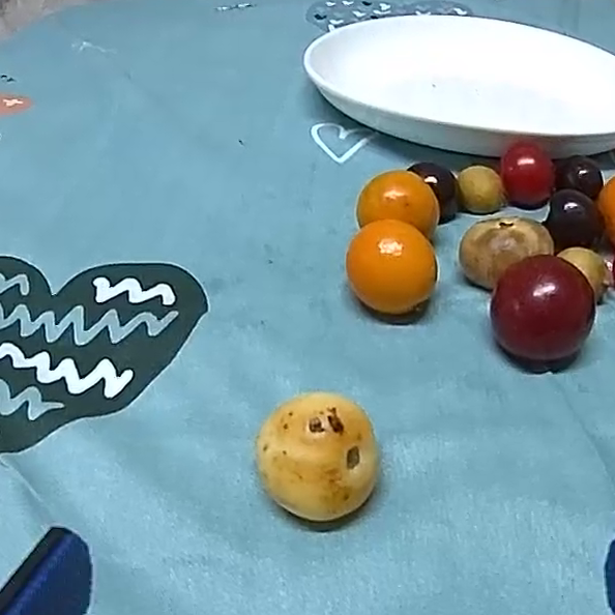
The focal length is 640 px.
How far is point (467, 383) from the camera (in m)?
0.237
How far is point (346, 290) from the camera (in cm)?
27.9
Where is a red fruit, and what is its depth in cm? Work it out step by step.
Pixel: (538, 302)
Endpoints: (543, 255), (543, 362)
Size in the image = 362 - 255 = 107 px
Real size ≈ 4.2 cm
Depth = focal length · real size / size in the image = 640 · 4.2 / 107 = 25.1 cm
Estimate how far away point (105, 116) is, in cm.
41.9
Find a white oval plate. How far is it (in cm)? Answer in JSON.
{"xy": [451, 82], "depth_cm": 45.5}
